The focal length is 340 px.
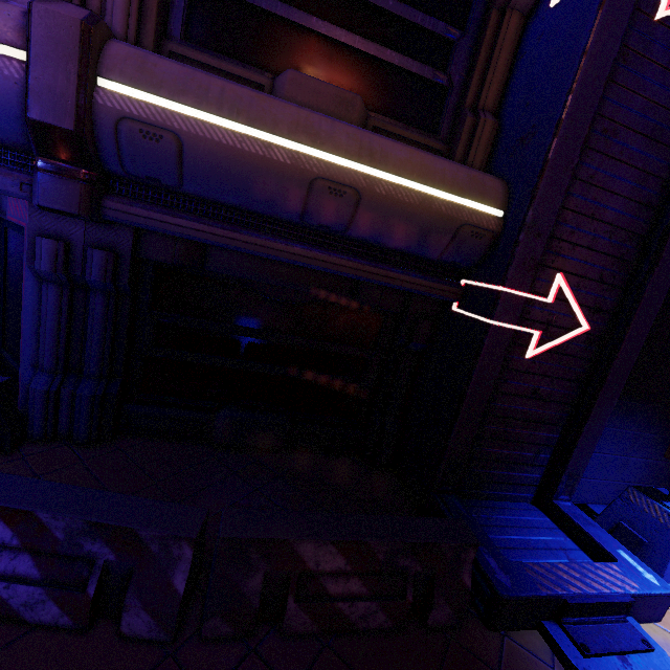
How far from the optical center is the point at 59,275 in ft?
13.1

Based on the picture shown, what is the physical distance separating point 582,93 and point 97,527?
20.1 ft

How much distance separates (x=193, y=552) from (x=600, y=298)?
5632 mm

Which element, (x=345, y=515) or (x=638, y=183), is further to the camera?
(x=638, y=183)

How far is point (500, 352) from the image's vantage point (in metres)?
4.27

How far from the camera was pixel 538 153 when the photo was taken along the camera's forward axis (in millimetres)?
3867

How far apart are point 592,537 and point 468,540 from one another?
2624 mm

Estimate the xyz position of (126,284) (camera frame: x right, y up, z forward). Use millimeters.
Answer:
(-2640, 642, 4234)

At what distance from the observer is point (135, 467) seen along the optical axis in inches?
172

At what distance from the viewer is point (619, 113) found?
3.98 m

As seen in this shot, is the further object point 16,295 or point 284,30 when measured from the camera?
point 16,295

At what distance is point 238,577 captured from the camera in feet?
9.02

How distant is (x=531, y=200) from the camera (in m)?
3.84

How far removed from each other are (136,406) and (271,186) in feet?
12.2

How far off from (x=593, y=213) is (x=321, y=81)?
381cm

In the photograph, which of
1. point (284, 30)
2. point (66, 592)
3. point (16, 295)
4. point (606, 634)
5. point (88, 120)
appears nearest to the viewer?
point (66, 592)

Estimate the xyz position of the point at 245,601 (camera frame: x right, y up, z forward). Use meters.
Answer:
(-0.73, -2.18, 2.74)

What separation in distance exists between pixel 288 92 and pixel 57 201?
2855 mm

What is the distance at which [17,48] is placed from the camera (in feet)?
9.54

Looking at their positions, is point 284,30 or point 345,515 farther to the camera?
point 284,30

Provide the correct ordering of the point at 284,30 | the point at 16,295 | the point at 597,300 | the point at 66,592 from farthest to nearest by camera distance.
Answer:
the point at 16,295 > the point at 597,300 > the point at 284,30 > the point at 66,592

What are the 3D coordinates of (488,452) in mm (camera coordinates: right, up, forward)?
(2260, -1736, 4938)

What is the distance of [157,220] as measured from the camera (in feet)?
12.3
